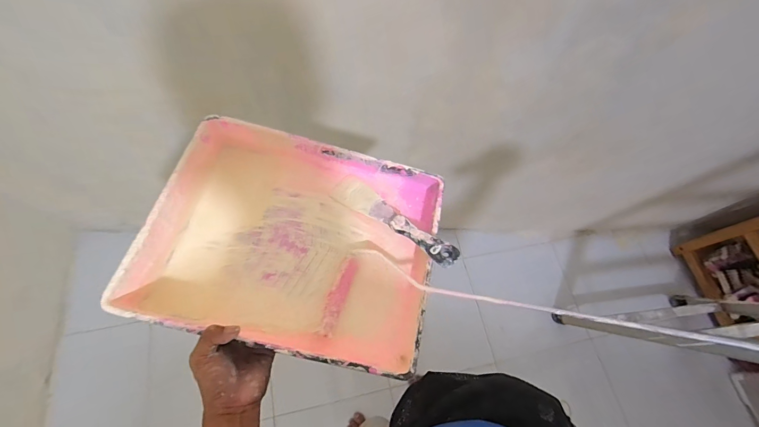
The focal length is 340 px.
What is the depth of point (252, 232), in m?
0.41
